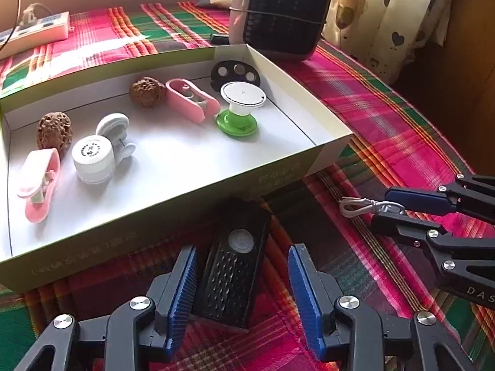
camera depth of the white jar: 14 cm.
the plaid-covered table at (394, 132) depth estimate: 27 cm.
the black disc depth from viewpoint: 23 cm.
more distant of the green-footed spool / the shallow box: The green-footed spool.
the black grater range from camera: 12 cm.
